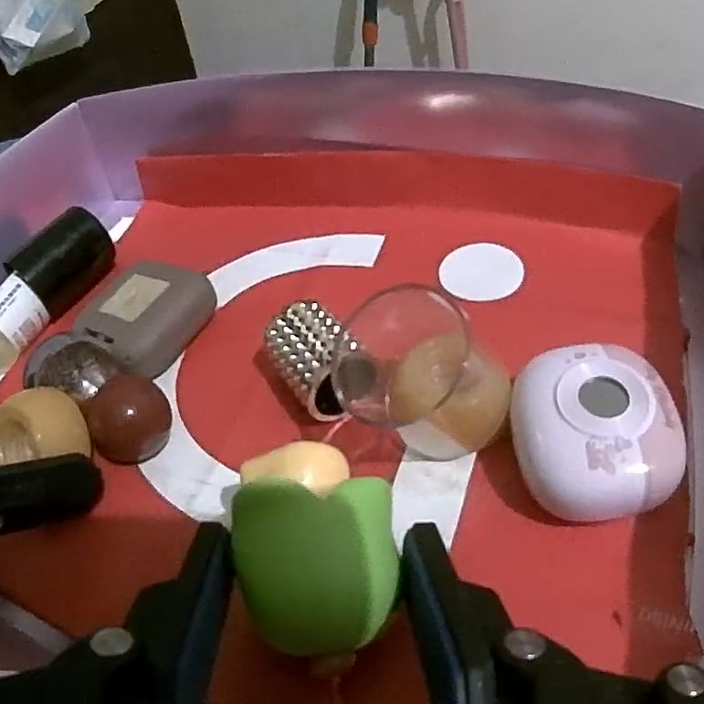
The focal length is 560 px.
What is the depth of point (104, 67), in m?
1.05
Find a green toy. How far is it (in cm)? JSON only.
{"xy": [315, 561], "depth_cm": 10.3}
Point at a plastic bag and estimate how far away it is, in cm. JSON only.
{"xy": [31, 13], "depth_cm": 73.5}
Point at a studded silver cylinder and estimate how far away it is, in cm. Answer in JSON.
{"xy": [300, 338], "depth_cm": 16.6}
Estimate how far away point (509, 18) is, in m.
0.92
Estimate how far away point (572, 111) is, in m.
0.17
